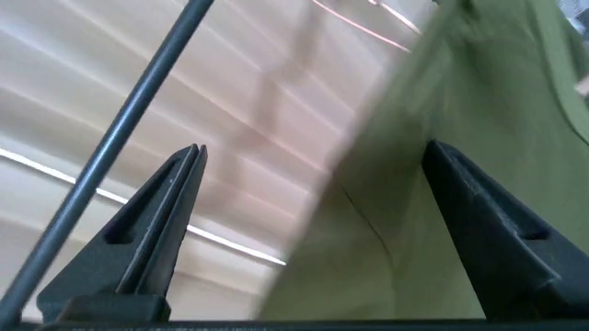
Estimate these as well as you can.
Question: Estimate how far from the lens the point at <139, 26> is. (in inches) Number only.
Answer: 21.8

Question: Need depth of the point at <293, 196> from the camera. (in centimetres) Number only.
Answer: 80.3

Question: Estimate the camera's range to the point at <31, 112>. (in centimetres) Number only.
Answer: 49.2

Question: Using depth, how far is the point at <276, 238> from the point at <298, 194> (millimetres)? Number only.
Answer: 132

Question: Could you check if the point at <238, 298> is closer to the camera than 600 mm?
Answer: No.

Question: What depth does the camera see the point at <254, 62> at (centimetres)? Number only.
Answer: 66.7

